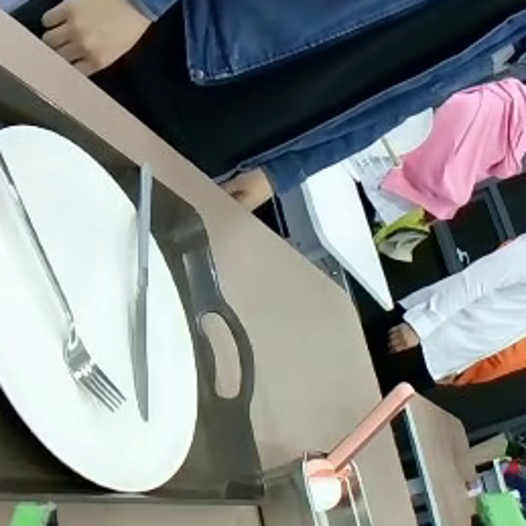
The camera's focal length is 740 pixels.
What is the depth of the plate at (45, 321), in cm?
47.3
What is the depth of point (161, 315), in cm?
57.0
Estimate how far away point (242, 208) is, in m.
0.930
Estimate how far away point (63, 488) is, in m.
0.404
